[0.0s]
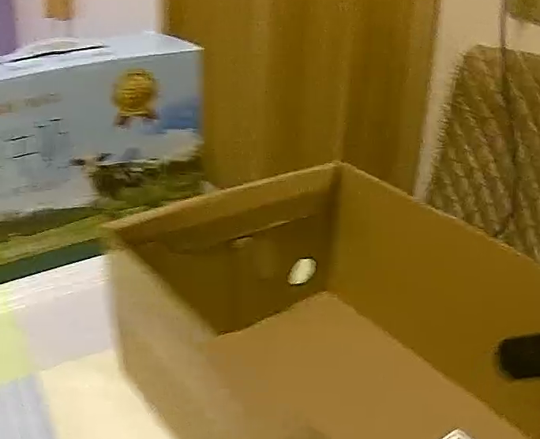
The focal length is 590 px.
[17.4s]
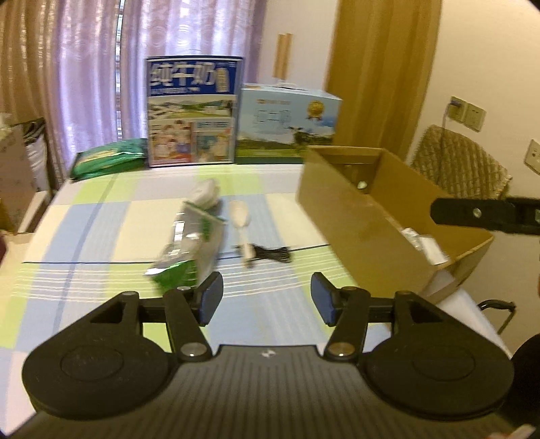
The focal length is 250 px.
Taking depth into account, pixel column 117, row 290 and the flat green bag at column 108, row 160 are 37.4 centimeters apart.
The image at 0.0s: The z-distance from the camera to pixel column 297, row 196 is 47.2 centimeters.
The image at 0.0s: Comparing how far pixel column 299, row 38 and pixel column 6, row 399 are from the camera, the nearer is pixel column 6, row 399.
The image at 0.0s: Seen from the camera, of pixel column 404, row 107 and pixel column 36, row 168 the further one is pixel column 404, row 107.
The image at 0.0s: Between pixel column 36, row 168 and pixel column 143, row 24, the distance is 29.8 centimeters.
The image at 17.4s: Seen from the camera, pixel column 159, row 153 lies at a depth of 57.2 centimeters.
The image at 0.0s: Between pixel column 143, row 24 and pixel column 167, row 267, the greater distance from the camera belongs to pixel column 143, row 24.
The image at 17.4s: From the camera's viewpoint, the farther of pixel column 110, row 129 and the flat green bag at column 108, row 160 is pixel column 110, row 129.
